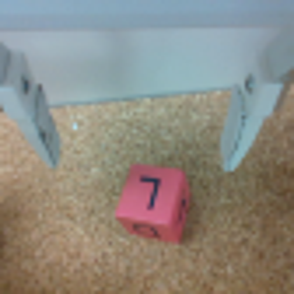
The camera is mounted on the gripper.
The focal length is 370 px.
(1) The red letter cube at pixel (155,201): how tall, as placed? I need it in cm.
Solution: 3.7
